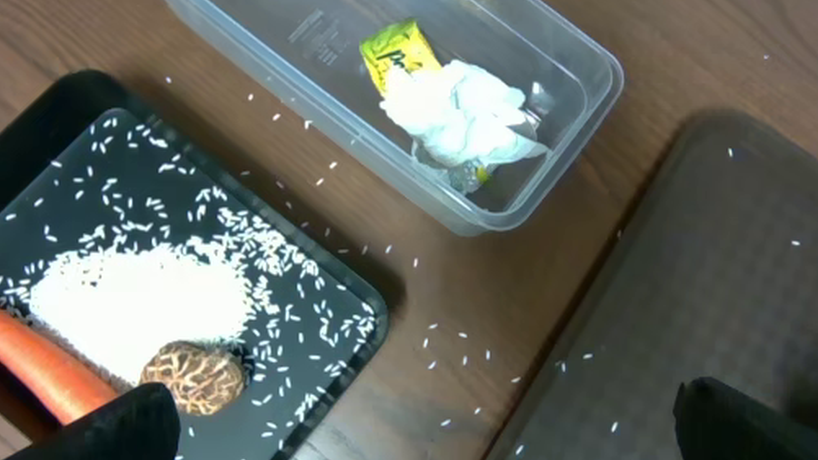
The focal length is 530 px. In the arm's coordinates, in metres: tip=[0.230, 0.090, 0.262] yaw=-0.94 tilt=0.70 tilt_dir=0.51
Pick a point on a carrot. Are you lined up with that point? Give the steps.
Carrot: pixel (23, 366)
Spot straight below the gripper: (384, 365)
Gap right in the picture ≈ -0.221 m
Gap up in the picture ≈ -0.003 m
Picture right, in the arm's axes = (cos(yaw), sin(yaw)) = (cos(-0.94), sin(-0.94)) = (0.590, -0.808)
Picture up, in the arm's axes = (-sin(yaw), cos(yaw)) = (0.808, 0.590)
Move = gap right × picture right + gap up × picture up = -0.221 × (0.590, -0.808) + (-0.003) × (0.808, 0.590) = (-0.133, 0.177) m
Goal = tip + move = (0.230, 0.090) + (-0.133, 0.177) = (0.097, 0.267) m
Distance to move = √((-0.133)² + 0.177²) = 0.221 m
Lined up (within 0.02 m)? 0.221 ≥ 0.02, so no
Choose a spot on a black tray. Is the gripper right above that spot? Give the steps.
Black tray: pixel (229, 186)
Spot straight below the gripper: (384, 365)
Gap right in the picture ≈ -0.109 m
Gap up in the picture ≈ 0.117 m
Picture right, in the arm's axes = (cos(yaw), sin(yaw)) = (cos(-0.94), sin(-0.94)) = (0.590, -0.808)
Picture up, in the arm's axes = (-sin(yaw), cos(yaw)) = (0.808, 0.590)
Move = gap right × picture right + gap up × picture up = -0.109 × (0.590, -0.808) + 0.117 × (0.808, 0.590) = (0.030, 0.157) m
Goal = tip + move = (0.230, 0.090) + (0.030, 0.157) = (0.260, 0.247) m
Distance to move = √(0.030² + 0.157²) = 0.160 m
Lined up (within 0.02 m)? 0.160 ≥ 0.02, so no
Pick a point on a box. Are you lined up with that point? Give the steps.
Box: pixel (531, 194)
Spot straight below the gripper: (384, 365)
Gap right in the picture ≈ 0.076 m
Gap up in the picture ≈ 0.096 m
Picture right, in the arm's axes = (cos(yaw), sin(yaw)) = (cos(-0.94), sin(-0.94)) = (0.590, -0.808)
Picture up, in the arm's axes = (-sin(yaw), cos(yaw)) = (0.808, 0.590)
Move = gap right × picture right + gap up × picture up = 0.076 × (0.590, -0.808) + 0.096 × (0.808, 0.590) = (0.122, -0.005) m
Goal = tip + move = (0.230, 0.090) + (0.122, -0.005) = (0.352, 0.085) m
Distance to move = √(0.122² + (-0.005)²) = 0.122 m
Lined up (within 0.02 m)? 0.122 ≥ 0.02, so no
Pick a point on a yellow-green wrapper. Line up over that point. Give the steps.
Yellow-green wrapper: pixel (397, 48)
Spot straight below the gripper: (384, 365)
Gap right in the picture ≈ 0.001 m
Gap up in the picture ≈ 0.216 m
Picture right, in the arm's axes = (cos(yaw), sin(yaw)) = (cos(-0.94), sin(-0.94)) = (0.590, -0.808)
Picture up, in the arm's axes = (-sin(yaw), cos(yaw)) = (0.808, 0.590)
Move = gap right × picture right + gap up × picture up = 0.001 × (0.590, -0.808) + 0.216 × (0.808, 0.590) = (0.175, 0.127) m
Goal = tip + move = (0.230, 0.090) + (0.175, 0.127) = (0.405, 0.217) m
Distance to move = √(0.175² + 0.127²) = 0.216 m
Lined up already (within 0.02 m)? 0.216 ≥ 0.02, so no
